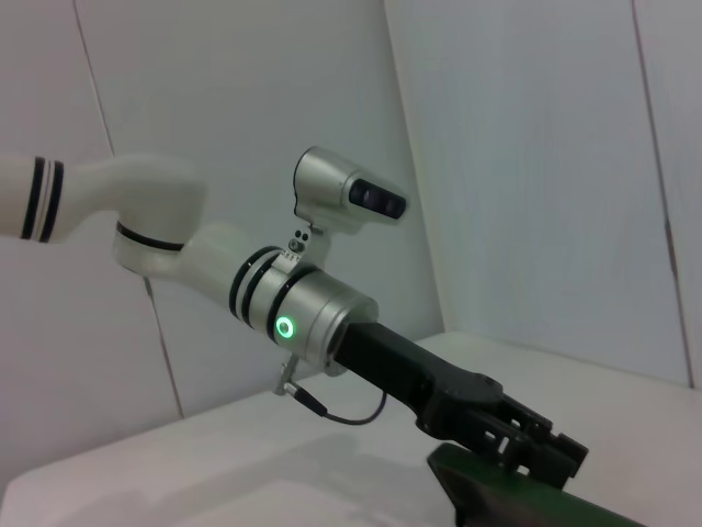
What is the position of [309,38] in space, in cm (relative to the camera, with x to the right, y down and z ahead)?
(-5.9, -27.2, 80.2)

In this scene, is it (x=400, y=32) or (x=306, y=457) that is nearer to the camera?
(x=306, y=457)

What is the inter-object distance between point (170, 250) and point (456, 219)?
47.1cm

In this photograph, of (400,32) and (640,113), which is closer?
(640,113)

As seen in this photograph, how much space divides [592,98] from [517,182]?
13.8 cm

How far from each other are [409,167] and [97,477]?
0.523m

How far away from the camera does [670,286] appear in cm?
61.1

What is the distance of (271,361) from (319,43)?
393mm

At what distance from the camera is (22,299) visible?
0.686m

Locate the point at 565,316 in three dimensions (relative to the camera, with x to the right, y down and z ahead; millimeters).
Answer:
(229, 57, 739)

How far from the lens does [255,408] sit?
0.754 meters

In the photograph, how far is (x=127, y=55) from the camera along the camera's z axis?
70.9 cm

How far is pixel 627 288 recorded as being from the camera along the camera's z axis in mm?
650

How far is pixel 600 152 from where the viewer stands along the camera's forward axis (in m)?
0.636

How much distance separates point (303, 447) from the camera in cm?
62.3

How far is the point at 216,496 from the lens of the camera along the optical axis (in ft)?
1.842

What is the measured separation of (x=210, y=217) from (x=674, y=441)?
0.521 metres

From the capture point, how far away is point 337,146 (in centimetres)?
83.8

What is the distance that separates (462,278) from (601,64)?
0.355 m

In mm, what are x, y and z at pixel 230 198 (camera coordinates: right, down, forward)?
(-149, -78, 777)
